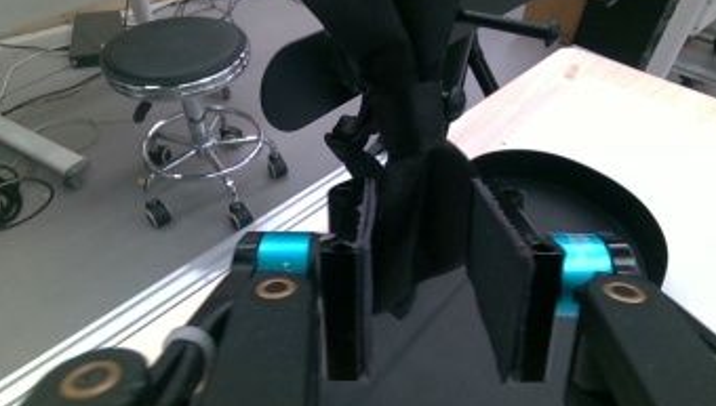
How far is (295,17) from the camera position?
2150mm

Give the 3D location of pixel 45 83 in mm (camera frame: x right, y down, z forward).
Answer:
(-1073, -414, 1588)

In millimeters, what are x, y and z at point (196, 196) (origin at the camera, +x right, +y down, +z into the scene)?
(-422, -17, 1216)

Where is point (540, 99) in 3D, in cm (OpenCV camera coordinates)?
(20.3, -11.5, 49.6)

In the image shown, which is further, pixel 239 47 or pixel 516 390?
pixel 239 47

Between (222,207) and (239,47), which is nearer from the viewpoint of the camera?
(239,47)

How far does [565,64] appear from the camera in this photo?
57.1 centimetres

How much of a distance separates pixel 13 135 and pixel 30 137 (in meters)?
0.051

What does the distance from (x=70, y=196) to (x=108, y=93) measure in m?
0.521

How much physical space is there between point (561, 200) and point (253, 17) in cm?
209.0

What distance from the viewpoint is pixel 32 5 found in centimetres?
135.5

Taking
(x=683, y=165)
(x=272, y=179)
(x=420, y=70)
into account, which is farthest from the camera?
(x=272, y=179)

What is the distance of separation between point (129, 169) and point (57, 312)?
45.7 centimetres

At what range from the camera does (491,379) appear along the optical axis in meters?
0.251

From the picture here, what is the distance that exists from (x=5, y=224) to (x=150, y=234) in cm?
35.3

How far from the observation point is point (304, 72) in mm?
124

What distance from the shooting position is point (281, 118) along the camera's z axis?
0.411 ft

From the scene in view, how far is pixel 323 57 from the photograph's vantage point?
12.6cm

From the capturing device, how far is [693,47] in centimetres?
206.9

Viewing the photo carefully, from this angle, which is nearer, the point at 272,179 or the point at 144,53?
the point at 144,53

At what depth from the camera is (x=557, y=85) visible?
526 millimetres

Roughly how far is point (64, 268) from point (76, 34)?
108.7cm

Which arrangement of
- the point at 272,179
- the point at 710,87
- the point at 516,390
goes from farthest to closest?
the point at 710,87 > the point at 272,179 > the point at 516,390
